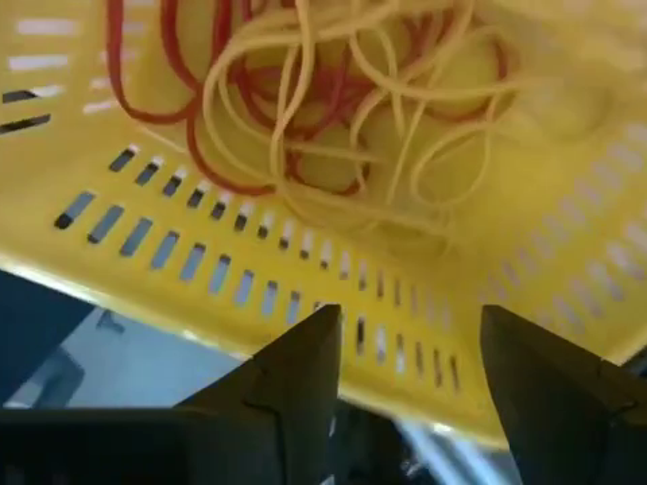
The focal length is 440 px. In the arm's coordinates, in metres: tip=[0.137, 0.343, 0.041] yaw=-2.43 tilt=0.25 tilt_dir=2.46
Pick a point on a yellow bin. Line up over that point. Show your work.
Yellow bin: pixel (626, 214)
Spot straight below the gripper: (397, 218)
Error right in the picture: about 0.063 m
Error up in the picture: about 0.014 m
Picture right, in the arm's axes = (cos(yaw), sin(yaw)) = (cos(-2.43), sin(-2.43)) = (-0.757, -0.653)
Picture up, in the arm's axes = (-sin(yaw), cos(yaw)) = (0.653, -0.757)
Move = error right * picture right + error up * picture up = 0.063 * (-0.757, -0.653) + 0.014 * (0.653, -0.757) = (-0.039, -0.052) m
Goal = tip + move = (0.137, 0.343) + (-0.039, -0.052) = (0.098, 0.291) m
Length of the move = sqrt((-0.039)^2 + (-0.052)^2) = 0.065 m
Lined up before the move (within 0.02 m)? 0.065 >= 0.02, so no
